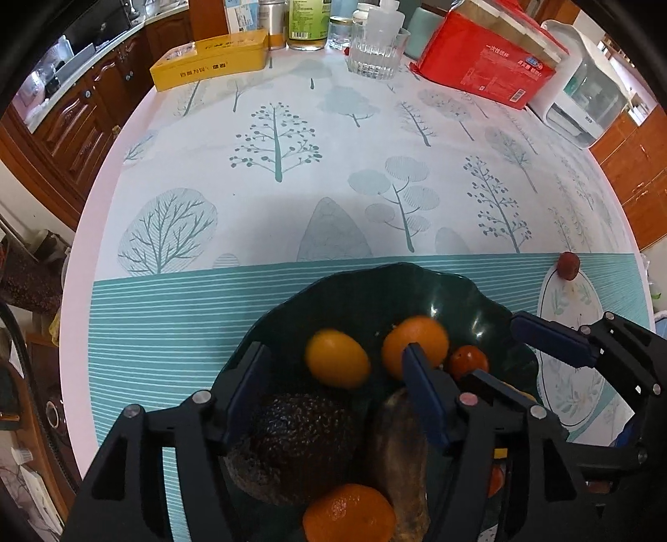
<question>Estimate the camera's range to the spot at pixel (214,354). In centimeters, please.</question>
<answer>15.3</answer>
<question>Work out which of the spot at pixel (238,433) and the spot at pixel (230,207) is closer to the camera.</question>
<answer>spot at pixel (238,433)</answer>
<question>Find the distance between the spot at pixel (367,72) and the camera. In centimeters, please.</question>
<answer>28.0</answer>
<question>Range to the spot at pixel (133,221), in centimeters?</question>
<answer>17.6</answer>
